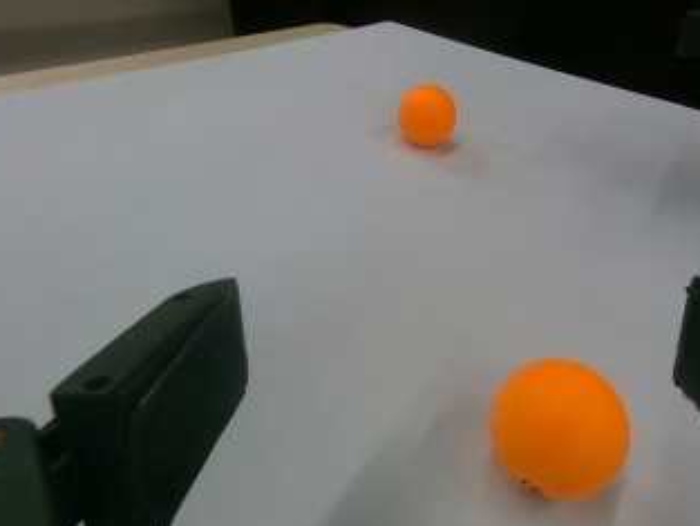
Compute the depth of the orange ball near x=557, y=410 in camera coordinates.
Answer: 0.133m or so.
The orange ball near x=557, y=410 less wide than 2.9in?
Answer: Yes
